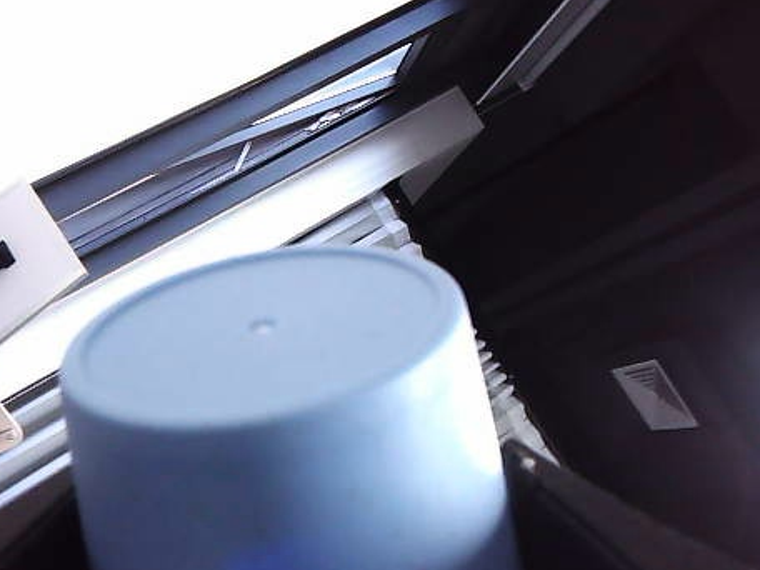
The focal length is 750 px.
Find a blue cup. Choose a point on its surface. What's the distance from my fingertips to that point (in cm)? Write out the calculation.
Where the fingertips would meet: at (305, 468), depth ≈ 13.3 cm
Blue cup: at (277, 449), depth ≈ 8.9 cm
Ahead = object depth - fingertip depth = 8.9 - 13.3 = -4.4 cm
Right of the fingertips ≈ -0.3 cm
Down from the fingertips ≈ -1.1 cm
Distance = √(ahead² + right² + down²) = √((-4.4)² + (-0.3)² + (-1.1)²) = 4.5 cm
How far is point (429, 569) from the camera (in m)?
0.10
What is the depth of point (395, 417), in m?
0.09
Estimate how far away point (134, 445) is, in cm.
9.2
